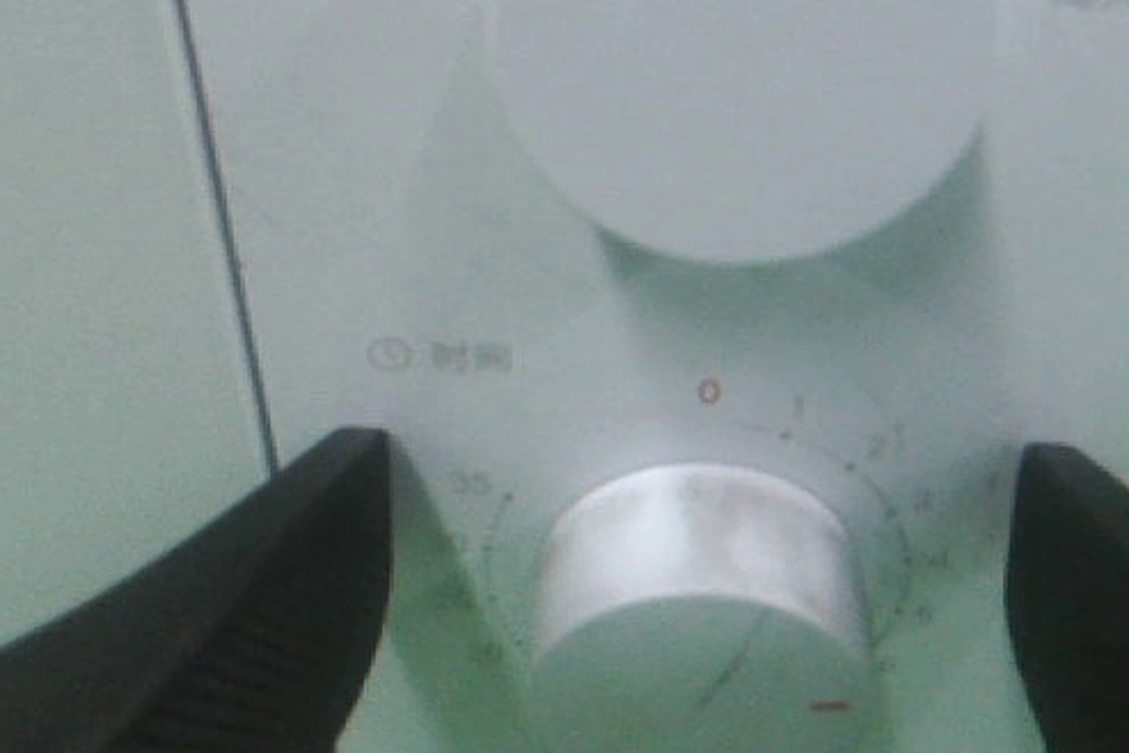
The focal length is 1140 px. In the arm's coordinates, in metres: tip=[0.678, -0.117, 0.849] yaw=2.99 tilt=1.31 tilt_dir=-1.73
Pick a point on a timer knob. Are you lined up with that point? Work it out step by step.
Timer knob: pixel (711, 614)
Spot straight below the gripper: (714, 512)
Gap right in the picture ≈ 0.000 m
Gap up in the picture ≈ -0.011 m
Picture right, in the arm's axes = (cos(yaw), sin(yaw)) = (cos(2.99), sin(2.99)) = (-0.989, 0.151)
Picture up, in the arm's axes = (-sin(yaw), cos(yaw)) = (-0.151, -0.989)
Move = gap right · picture right + gap up · picture up = 0.000 · (-0.989, 0.151) + (-0.011) · (-0.151, -0.989) = (0.002, 0.011) m
Target = tip + move = (0.678, -0.117) + (0.002, 0.011) = (0.680, -0.106) m
Length of the move = √(0.002² + 0.011²) = 0.011 m
Lined up (within 0.02 m)? 0.011 < 0.02, so yes
